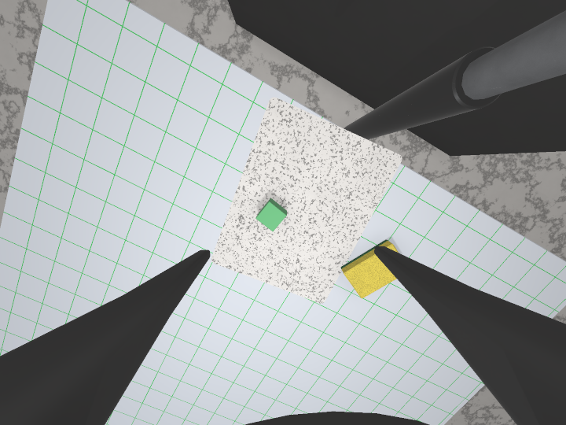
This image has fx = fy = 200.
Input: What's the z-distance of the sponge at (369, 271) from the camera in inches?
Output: Estimated at 15.8 inches.
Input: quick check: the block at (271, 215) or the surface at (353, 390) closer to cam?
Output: The nearer one is the block at (271, 215).
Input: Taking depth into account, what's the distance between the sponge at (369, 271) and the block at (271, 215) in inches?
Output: Close to 8.9 inches.
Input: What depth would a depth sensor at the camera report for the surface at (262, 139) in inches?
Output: I'd say 14.6 inches.
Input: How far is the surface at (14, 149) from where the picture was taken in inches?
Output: 39.9 inches from the camera.
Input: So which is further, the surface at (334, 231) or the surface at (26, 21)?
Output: The surface at (26, 21) is farther.
